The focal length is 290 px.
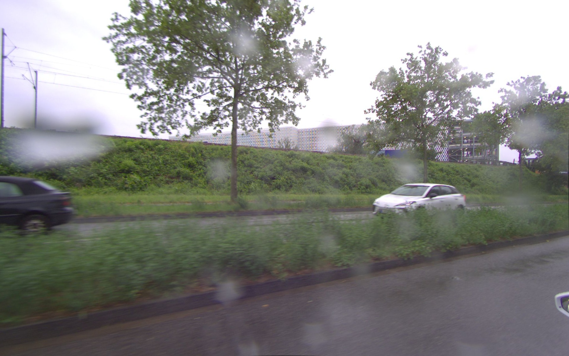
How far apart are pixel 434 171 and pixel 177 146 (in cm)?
3832

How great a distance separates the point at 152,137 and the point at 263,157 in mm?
11982

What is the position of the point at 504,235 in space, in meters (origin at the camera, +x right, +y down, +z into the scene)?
(5.61, 1.36, 7.51)

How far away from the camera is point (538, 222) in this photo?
28.4ft

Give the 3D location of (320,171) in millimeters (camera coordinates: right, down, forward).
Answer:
(4054, -1047, 35207)

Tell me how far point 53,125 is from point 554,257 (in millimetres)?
33922

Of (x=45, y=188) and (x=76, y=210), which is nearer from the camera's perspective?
(x=76, y=210)

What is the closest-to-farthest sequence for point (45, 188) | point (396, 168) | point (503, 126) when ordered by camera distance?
point (45, 188), point (503, 126), point (396, 168)

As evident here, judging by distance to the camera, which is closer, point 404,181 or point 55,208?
point 55,208

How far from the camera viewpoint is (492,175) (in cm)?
5431

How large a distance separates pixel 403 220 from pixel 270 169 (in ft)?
85.8

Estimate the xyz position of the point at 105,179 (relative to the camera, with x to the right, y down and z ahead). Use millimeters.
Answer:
(-14449, -70, 23211)

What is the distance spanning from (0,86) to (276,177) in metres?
25.2

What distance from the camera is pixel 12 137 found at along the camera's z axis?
2364 centimetres

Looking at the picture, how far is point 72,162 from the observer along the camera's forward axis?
77.7 feet

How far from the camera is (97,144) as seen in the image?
86.6 feet

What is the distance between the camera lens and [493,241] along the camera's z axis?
7.15 m

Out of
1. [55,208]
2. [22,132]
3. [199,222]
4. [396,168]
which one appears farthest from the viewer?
[396,168]

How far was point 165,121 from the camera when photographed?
13.6 m

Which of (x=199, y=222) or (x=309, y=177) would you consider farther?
(x=309, y=177)

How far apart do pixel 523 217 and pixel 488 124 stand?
2394 centimetres

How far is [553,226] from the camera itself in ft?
30.3

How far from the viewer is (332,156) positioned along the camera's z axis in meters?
39.9
